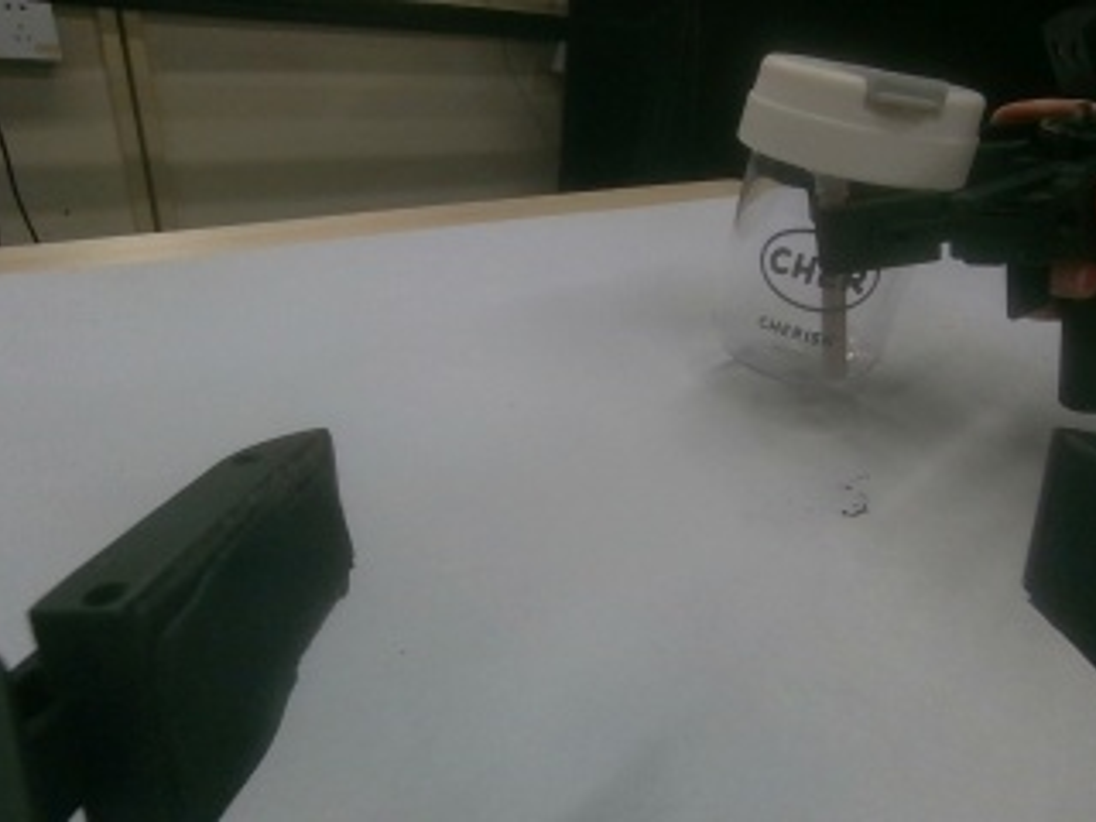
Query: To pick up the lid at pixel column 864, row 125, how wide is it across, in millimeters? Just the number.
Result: 35
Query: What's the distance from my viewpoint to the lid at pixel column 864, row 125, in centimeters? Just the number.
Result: 23.7
